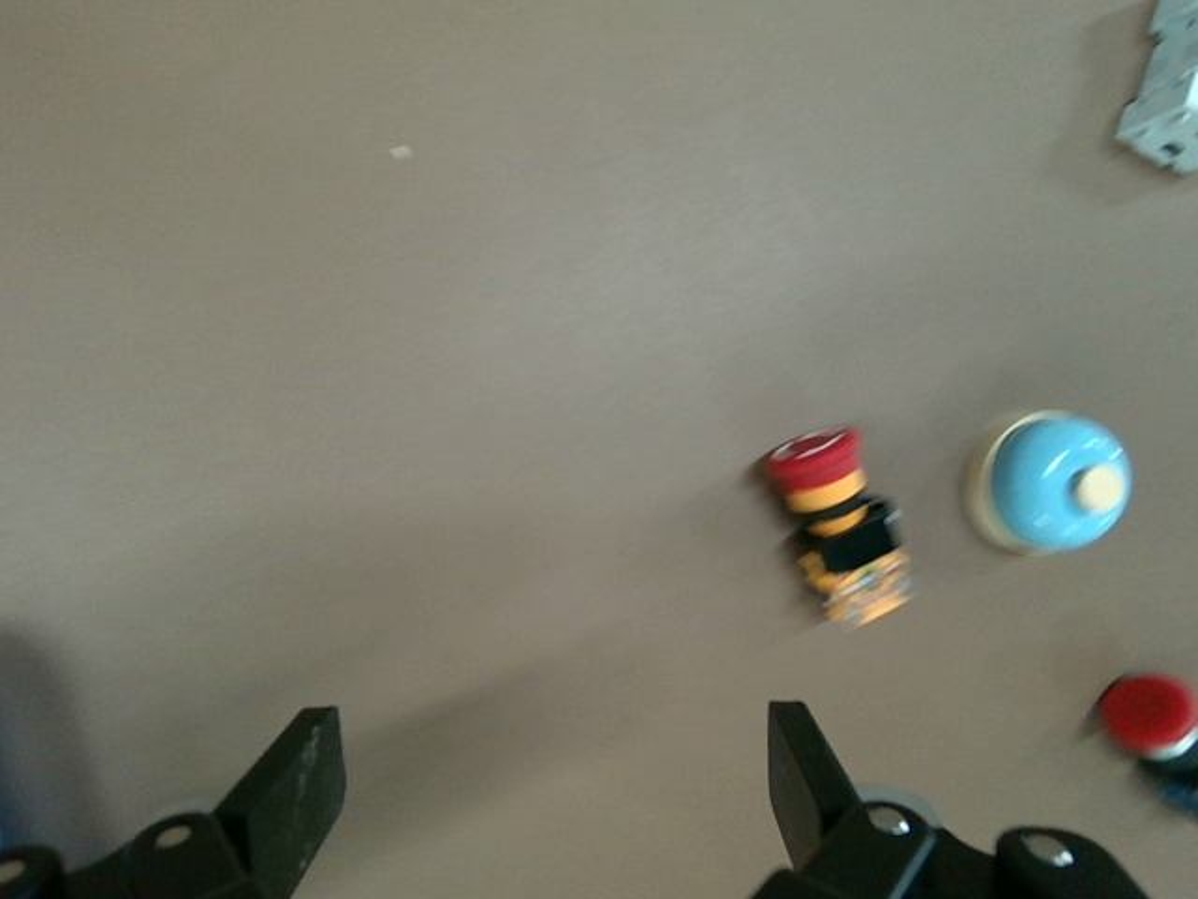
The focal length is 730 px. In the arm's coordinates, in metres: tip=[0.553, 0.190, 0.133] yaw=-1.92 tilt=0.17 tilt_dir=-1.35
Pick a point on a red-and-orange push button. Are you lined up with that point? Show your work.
Red-and-orange push button: at (837, 527)
Going straight down, the gripper lands at: (526, 588)
Error right in the picture ≈ 0.127 m
Error up in the picture ≈ 0.024 m
Picture right, in the arm's axes = (cos(yaw), sin(yaw)) = (cos(-1.92), sin(-1.92)) = (-0.342, -0.940)
Picture up, in the arm's axes = (-sin(yaw), cos(yaw)) = (0.940, -0.342)
Move = error right * picture right + error up * picture up = 0.127 * (-0.342, -0.940) + 0.024 * (0.940, -0.342) = (-0.021, -0.128) m
Goal = tip + move = (0.553, 0.190) + (-0.021, -0.128) = (0.532, 0.062) m
Length of the move = sqrt((-0.021)^2 + (-0.128)^2) = 0.130 m
Lined up (within 0.02 m)? 0.130 >= 0.02, so no
